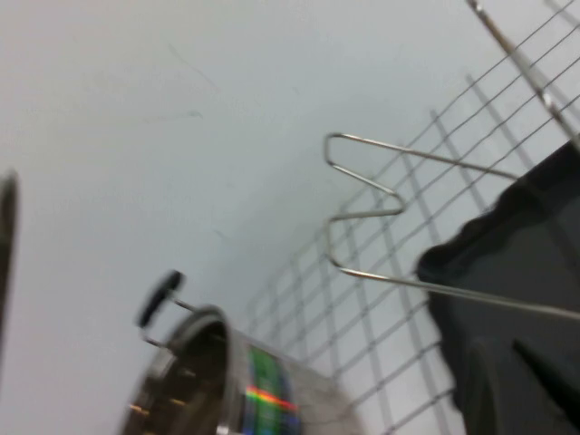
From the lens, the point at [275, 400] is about three hundred sixty-nine millimetres away.
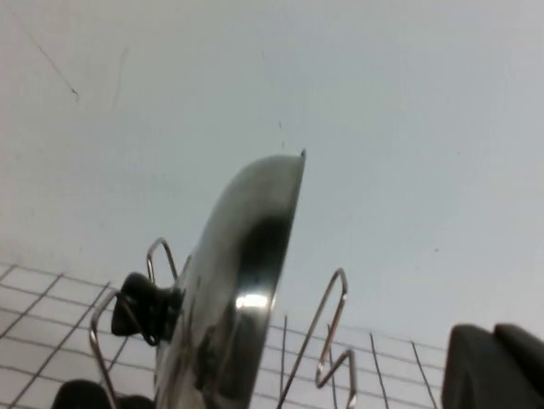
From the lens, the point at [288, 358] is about five hundred thirty-seven millimetres away.
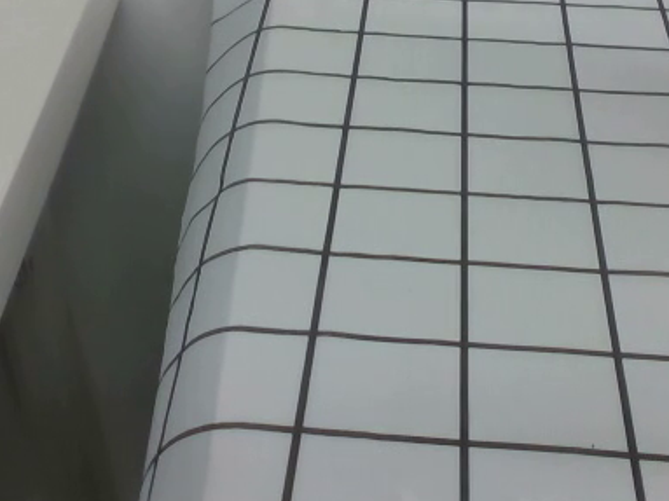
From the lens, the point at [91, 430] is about six hundred eighty-six millimetres away.
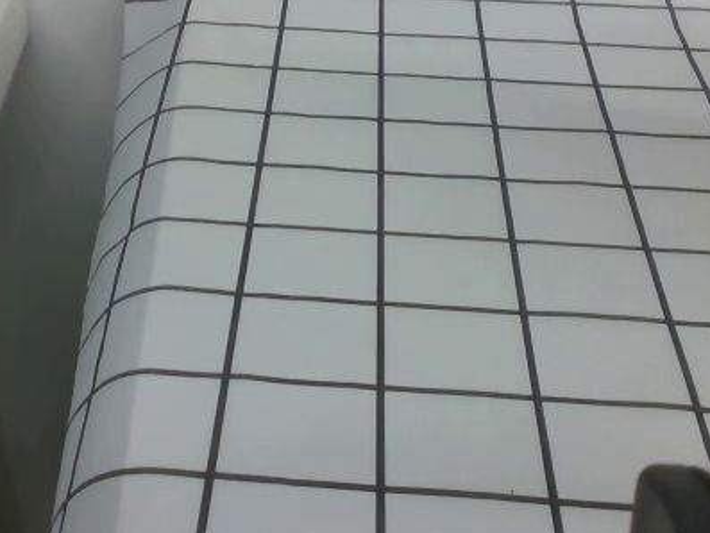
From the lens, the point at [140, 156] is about four hundred twenty-four millimetres away.
